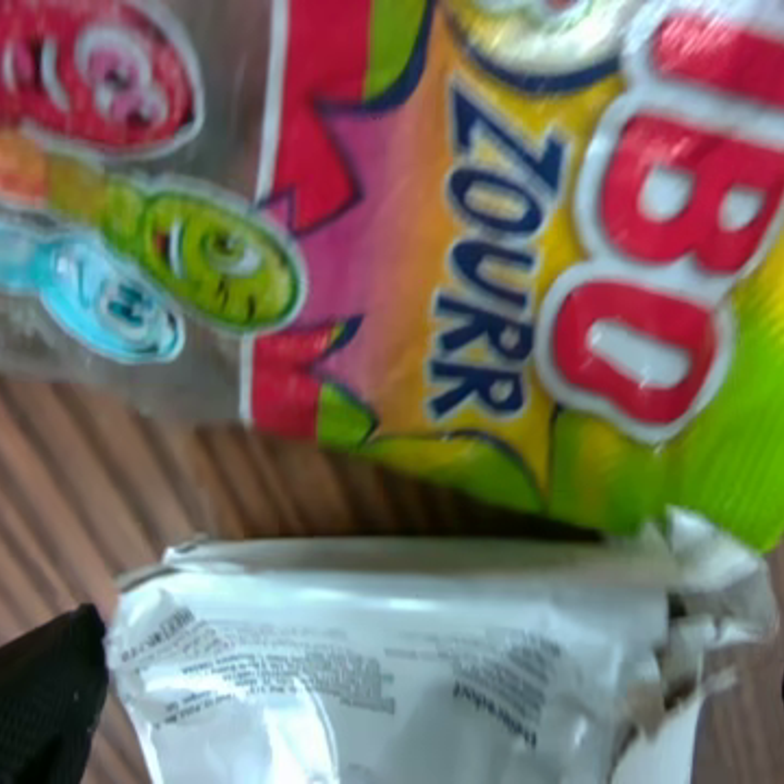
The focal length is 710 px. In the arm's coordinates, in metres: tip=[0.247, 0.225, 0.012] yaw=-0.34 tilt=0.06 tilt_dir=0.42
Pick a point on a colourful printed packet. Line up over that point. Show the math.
Colourful printed packet: pixel (480, 238)
Spot straight below the gripper: (445, 648)
Gap right in the picture ≈ 0.004 m
Gap up in the picture ≈ 0.054 m
Picture right, in the arm's axes = (cos(yaw), sin(yaw)) = (cos(-0.34), sin(-0.34)) = (0.943, -0.333)
Picture up, in the arm's axes = (-sin(yaw), cos(yaw)) = (0.333, 0.943)
Move = gap right · picture right + gap up · picture up = 0.004 · (0.943, -0.333) + 0.054 · (0.333, 0.943) = (0.022, 0.050) m
Goal = tip + move = (0.247, 0.225) + (0.022, 0.050) = (0.269, 0.275) m
Distance to move = √(0.022² + 0.050²) = 0.055 m
Lined up already (within 0.02 m)? 0.055 ≥ 0.02, so no
